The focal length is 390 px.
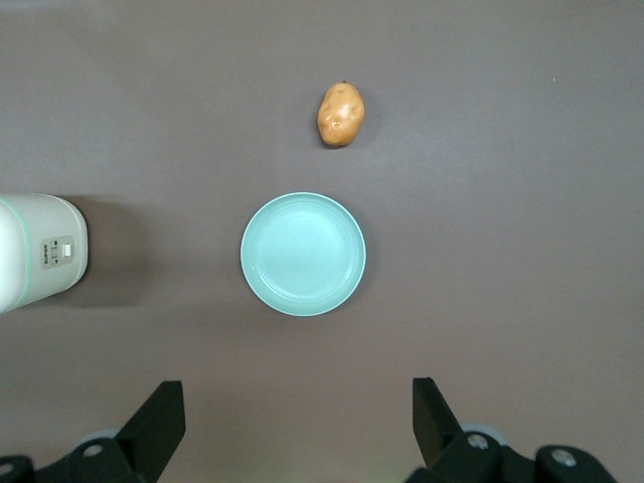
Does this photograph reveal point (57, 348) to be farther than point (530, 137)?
Yes

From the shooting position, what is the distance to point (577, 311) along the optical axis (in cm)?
63.8

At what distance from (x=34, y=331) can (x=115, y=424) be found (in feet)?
0.702

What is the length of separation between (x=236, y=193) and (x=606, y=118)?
1.956 feet

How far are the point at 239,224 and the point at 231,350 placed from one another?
0.709 feet

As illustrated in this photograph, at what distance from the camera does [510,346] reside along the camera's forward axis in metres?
0.648

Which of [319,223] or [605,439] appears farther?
[605,439]

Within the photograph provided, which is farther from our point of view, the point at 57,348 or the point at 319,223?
the point at 57,348

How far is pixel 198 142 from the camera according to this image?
24.50 inches

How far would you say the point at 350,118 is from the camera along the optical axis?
56.4 centimetres

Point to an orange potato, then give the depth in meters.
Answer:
(341, 115), 0.561 meters

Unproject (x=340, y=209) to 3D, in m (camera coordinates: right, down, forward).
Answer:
(0.022, -0.051, 0.610)

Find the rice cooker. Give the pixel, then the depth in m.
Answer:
[39,252], 0.519 m

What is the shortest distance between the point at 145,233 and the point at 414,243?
1.455 feet

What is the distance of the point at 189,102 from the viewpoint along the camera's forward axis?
615mm

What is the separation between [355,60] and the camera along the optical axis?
60.2cm

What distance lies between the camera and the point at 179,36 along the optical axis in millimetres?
604

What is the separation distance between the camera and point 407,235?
631 mm

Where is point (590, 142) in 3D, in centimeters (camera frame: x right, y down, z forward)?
(41.7, -15.8, 60.7)
